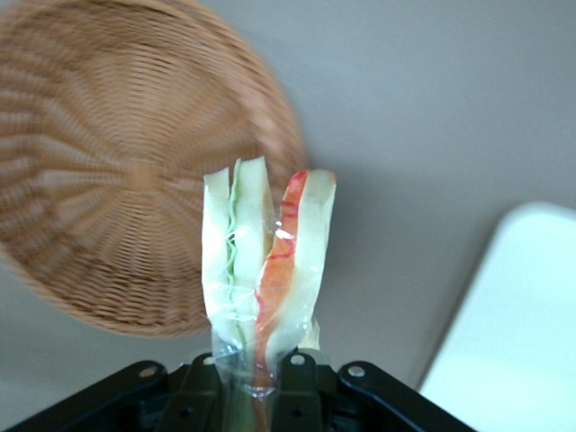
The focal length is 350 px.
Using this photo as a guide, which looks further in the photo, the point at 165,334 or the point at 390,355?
the point at 390,355

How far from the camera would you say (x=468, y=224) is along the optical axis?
0.33m

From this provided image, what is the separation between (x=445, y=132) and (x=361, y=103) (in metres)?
0.08

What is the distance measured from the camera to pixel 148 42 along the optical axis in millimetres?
283

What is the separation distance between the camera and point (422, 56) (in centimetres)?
28.8

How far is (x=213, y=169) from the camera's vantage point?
31.8cm

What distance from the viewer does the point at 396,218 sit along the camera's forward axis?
33.1 centimetres

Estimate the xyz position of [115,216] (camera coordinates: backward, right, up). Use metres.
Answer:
(-0.338, -0.170, 0.004)

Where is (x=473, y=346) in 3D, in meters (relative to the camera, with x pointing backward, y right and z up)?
(-0.367, 0.194, -0.134)

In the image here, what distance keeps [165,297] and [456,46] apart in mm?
347

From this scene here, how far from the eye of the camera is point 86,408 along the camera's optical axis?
0.304 feet

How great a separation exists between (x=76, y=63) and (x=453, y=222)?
36.3 centimetres

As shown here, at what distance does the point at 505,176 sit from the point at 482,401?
253mm

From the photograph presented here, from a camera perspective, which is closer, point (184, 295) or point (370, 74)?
point (370, 74)

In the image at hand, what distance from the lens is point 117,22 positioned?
267mm

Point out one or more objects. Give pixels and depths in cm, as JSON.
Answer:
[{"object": "basket", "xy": [118, 180], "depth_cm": 32.8}, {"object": "sandwich", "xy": [265, 261], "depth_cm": 12.3}]

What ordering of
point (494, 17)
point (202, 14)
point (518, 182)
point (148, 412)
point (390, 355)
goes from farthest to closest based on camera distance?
point (390, 355) → point (518, 182) → point (494, 17) → point (202, 14) → point (148, 412)

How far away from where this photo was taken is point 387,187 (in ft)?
1.06
